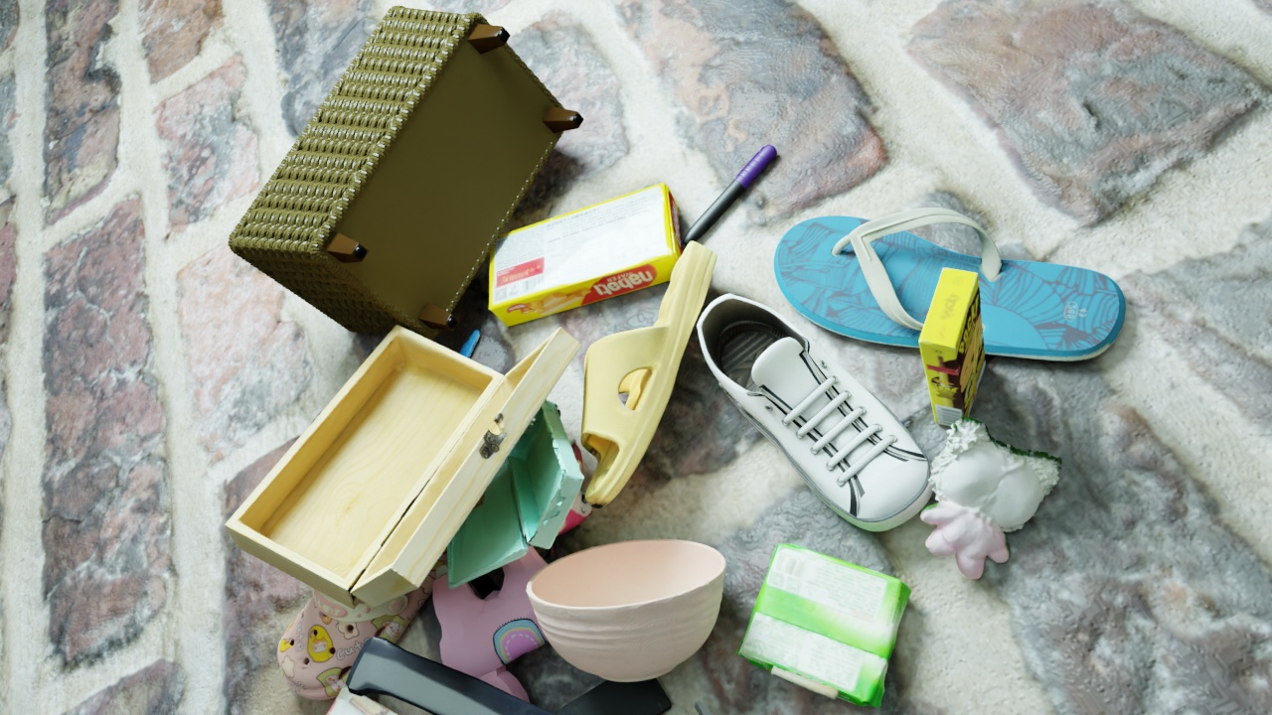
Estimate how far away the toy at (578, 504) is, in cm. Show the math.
Edges: (586, 453), (550, 560)
Real size across the line of sight: about 10.0 cm
Size in the image = sqrt((586 - 550)^2 + (560 - 453)^2) = 113 px
Focal length: about 910 px
Depth = focal length * real size / size in the image = 910 * 10.0 / 113 = 80.5 cm
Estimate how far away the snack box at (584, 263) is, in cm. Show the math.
Edges: (488, 283), (680, 228)
Real size across the line of sight: about 20.1 cm
Size in the image = sqrt((680 - 488)^2 + (283 - 228)^2) = 200 px
Depth = focal length * real size / size in the image = 910 * 20.1 / 200 = 91.5 cm
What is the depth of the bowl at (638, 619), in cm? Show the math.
Edges: (526, 590), (723, 590)
Real size across the line of sight: about 15.1 cm
Size in the image = 723 - 526 = 197 px
Depth = focal length * real size / size in the image = 910 * 15.1 / 197 = 69.8 cm
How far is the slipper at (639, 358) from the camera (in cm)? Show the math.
Edges: (690, 243), (593, 506)
Real size across the line of sight: about 24.7 cm
Size in the image = sqrt((690 - 593)^2 + (506 - 243)^2) = 280 px
Depth = focal length * real size / size in the image = 910 * 24.7 / 280 = 80.3 cm
